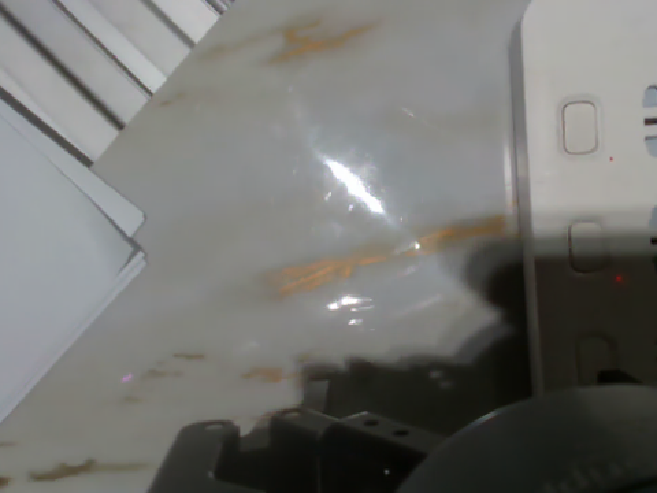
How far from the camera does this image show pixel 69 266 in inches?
10.55

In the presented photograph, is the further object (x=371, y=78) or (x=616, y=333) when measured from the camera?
(x=371, y=78)

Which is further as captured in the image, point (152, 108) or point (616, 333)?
point (152, 108)

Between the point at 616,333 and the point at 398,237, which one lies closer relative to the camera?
the point at 616,333

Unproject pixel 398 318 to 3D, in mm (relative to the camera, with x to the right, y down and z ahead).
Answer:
(29, 29, 251)

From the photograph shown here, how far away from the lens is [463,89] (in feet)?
0.80

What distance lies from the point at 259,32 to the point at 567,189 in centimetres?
13.7

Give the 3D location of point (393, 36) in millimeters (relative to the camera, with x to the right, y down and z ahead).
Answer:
(26, -84, 249)

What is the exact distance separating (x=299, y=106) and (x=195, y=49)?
0.05 metres

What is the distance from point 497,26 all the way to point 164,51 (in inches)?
5.35

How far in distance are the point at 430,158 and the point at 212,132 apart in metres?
0.09

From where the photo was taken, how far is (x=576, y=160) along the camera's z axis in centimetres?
21.3

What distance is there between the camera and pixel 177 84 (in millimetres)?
261

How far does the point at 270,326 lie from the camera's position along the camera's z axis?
258mm

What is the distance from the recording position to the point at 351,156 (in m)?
0.25

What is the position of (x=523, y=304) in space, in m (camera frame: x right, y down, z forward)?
(0.078, 0.023, 0.244)

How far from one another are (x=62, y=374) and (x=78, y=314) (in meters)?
0.03

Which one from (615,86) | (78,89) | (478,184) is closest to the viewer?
(615,86)

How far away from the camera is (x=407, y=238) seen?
0.25 metres

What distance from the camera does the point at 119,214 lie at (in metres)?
0.27

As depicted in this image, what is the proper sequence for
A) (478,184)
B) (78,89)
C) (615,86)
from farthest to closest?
(78,89), (478,184), (615,86)

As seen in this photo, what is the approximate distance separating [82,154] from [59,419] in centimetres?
11.4

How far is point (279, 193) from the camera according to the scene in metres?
0.26
